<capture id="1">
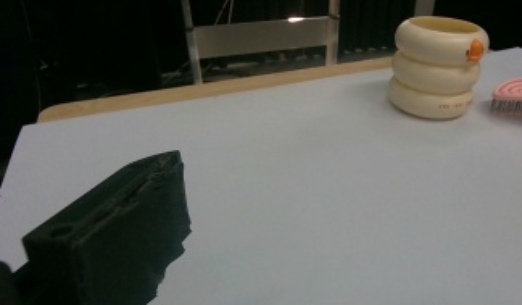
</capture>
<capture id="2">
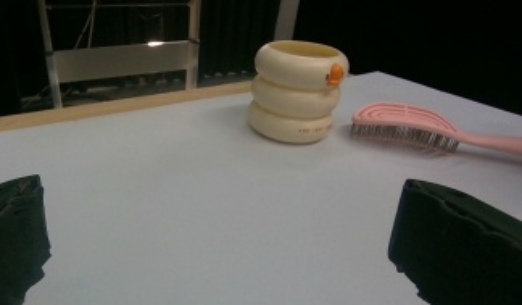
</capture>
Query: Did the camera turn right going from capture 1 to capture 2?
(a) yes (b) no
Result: (a)
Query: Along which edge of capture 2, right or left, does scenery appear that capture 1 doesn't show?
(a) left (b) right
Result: (b)
